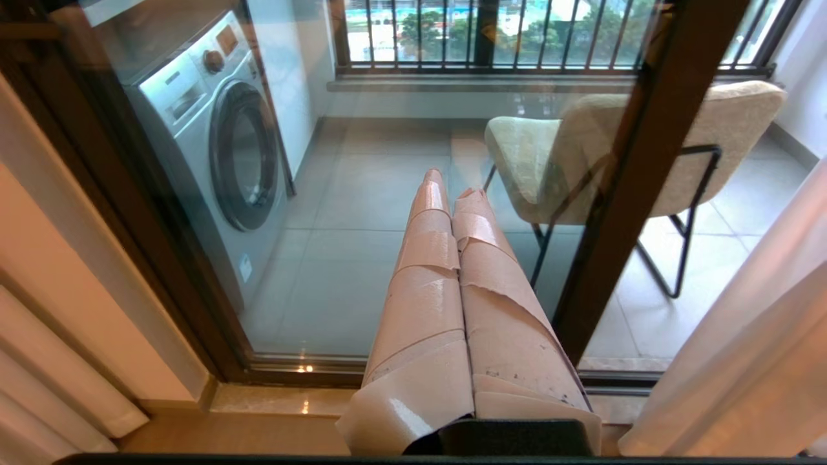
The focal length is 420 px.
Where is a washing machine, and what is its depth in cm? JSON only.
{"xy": [202, 92], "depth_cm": 72.1}
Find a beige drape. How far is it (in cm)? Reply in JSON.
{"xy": [736, 405], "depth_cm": 82.9}
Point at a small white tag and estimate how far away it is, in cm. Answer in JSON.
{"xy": [245, 267], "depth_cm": 104.0}
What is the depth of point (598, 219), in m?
0.827
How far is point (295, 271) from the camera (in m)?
1.049
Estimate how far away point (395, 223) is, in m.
0.920
